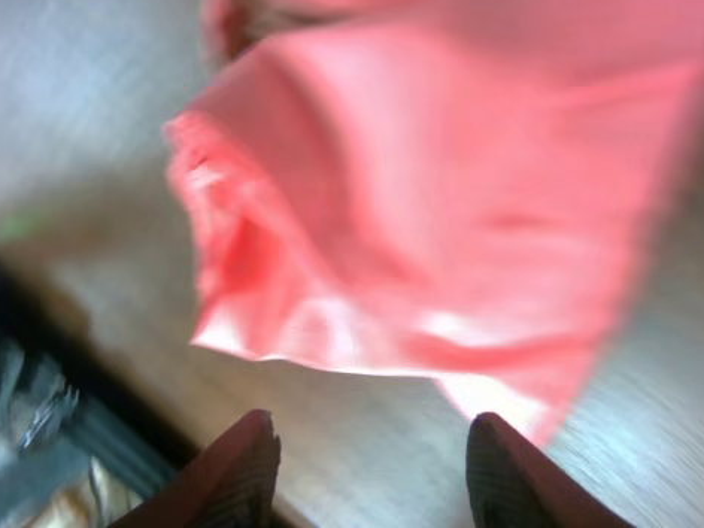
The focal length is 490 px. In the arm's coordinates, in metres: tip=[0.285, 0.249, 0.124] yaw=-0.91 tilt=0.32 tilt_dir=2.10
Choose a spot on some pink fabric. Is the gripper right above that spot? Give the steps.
Pink fabric: pixel (431, 148)
Going straight down, the gripper lands at: (468, 225)
Error right in the image ≈ -0.018 m
Error up in the image ≈ 0.033 m
Image right, in the arm's axes = (cos(yaw), sin(yaw)) = (cos(-0.91), sin(-0.91)) = (0.614, -0.790)
Image up, in the arm's axes = (-sin(yaw), cos(yaw)) = (0.790, 0.614)
Move = error right · image right + error up · image up = -0.018 · (0.614, -0.790) + 0.033 · (0.790, 0.614) = (0.015, 0.034) m
New position = tip + move = (0.285, 0.249) + (0.015, 0.034) = (0.300, 0.283) m
Distance to move = √(0.015² + 0.034²) = 0.037 m
Lined up (within 0.02 m)? 0.037 ≥ 0.02, so no
